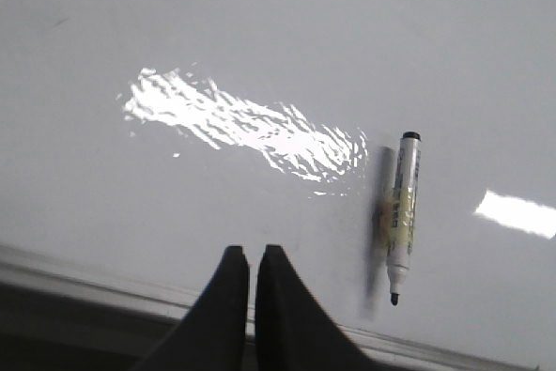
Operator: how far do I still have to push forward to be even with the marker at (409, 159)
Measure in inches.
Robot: 8.9 in from the fingertips.
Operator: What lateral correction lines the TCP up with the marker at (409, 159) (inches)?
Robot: Around 4.7 in right.
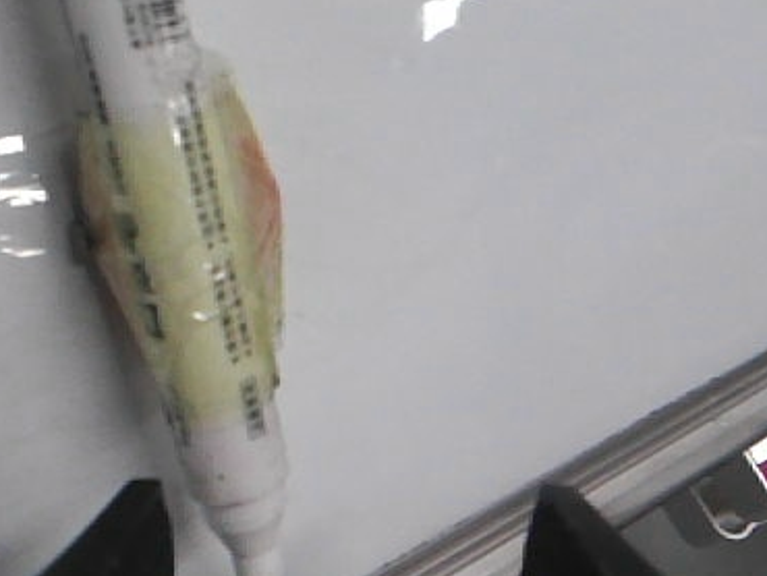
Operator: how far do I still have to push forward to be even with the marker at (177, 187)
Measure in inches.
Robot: 1.3 in from the fingertips.
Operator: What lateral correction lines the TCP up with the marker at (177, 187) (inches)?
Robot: Around 0.9 in left.
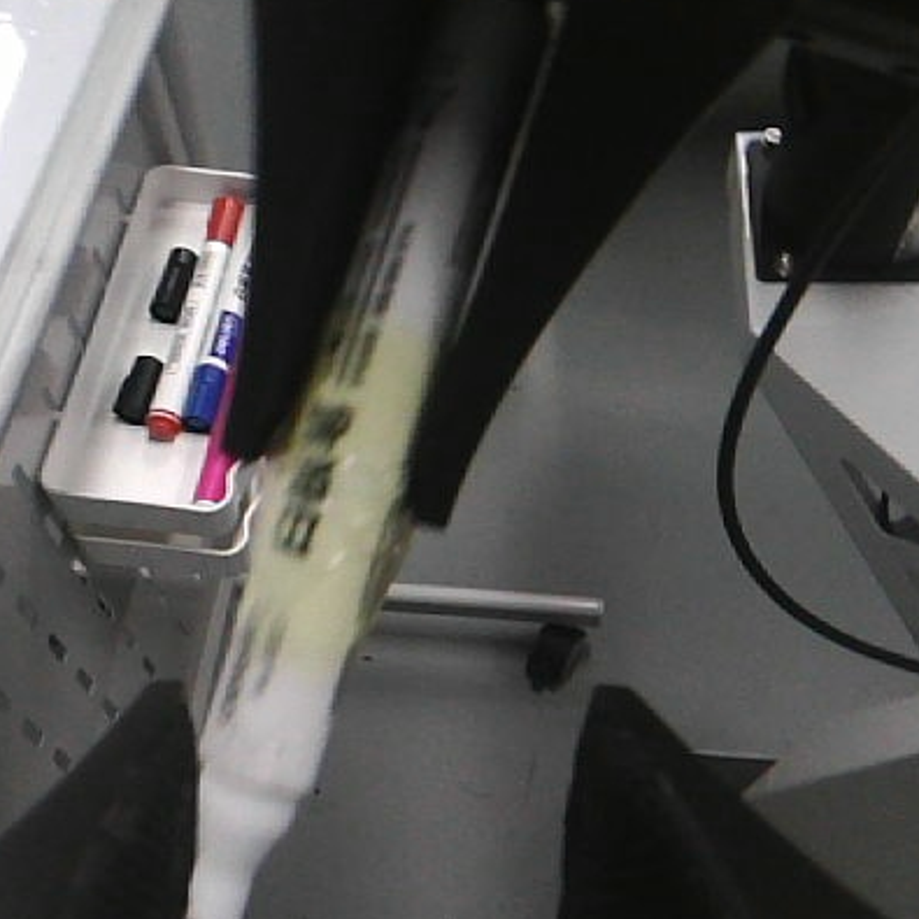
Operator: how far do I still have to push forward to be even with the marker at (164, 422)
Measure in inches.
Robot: 15.6 in from the fingertips.
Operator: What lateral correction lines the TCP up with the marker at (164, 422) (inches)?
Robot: Around 3.7 in left.
